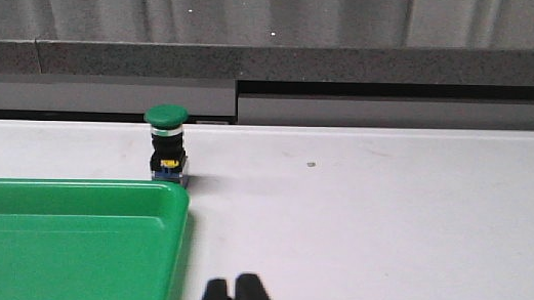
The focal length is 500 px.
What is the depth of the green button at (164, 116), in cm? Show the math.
Physical span: about 3.7 cm
Edge pixels: (145, 116), (188, 116)
Span in the image = 188 - 145 = 43 px
Distance = focal length * physical span / span in the image = 500 * 3.7 / 43 = 43.0 cm
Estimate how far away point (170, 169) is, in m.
0.455
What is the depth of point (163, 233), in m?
0.417
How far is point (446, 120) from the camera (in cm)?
58.7
